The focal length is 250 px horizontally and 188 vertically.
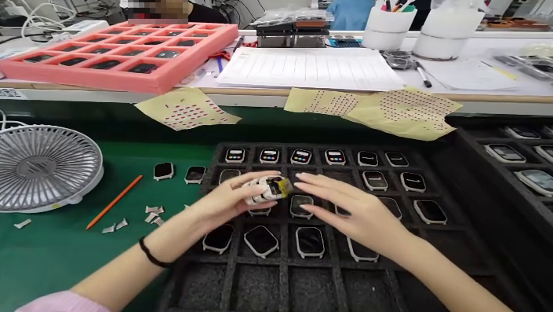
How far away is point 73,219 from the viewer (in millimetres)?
472

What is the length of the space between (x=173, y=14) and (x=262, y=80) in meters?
0.829

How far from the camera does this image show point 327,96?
0.381 metres

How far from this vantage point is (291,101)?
1.283 ft

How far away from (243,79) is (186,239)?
30.6 centimetres

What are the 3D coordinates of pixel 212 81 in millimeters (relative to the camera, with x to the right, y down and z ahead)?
(-104, -159, 381)

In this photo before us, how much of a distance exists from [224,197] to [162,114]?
0.243m

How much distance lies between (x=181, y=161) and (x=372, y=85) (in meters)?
0.444

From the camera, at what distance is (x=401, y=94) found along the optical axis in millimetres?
370

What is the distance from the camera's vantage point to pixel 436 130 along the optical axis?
0.444 meters

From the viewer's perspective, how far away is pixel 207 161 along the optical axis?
0.567 metres

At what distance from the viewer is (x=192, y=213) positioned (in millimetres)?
348

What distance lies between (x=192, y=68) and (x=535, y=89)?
1.844 ft

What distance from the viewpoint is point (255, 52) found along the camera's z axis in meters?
0.483

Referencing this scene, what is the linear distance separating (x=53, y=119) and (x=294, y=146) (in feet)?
4.190

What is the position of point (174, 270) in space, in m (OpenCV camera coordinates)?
(-0.136, 0.195, 0.377)

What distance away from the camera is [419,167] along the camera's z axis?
52.2cm

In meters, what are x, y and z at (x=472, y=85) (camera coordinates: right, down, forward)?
(0.315, -0.148, 0.387)
